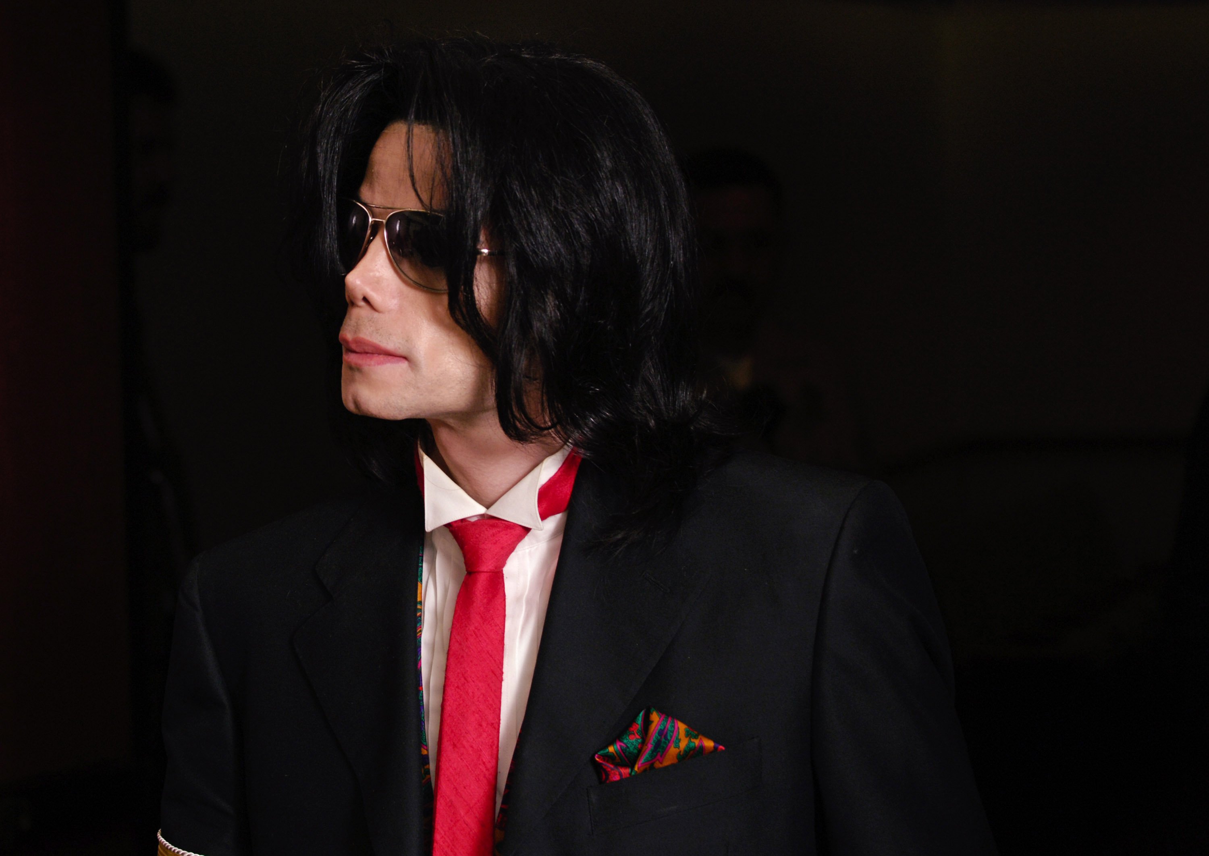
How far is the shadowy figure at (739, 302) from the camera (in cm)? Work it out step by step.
Opposite edges: (706, 150), (805, 461)
Actual size ≈ 25.4 cm
Size in the image = √((805 - 706)² + (461 - 150)²) = 326 px
Focal length ≈ 3980 px
Depth = focal length × actual size / size in the image = 3980 × 25.4 / 326 = 310.1 cm
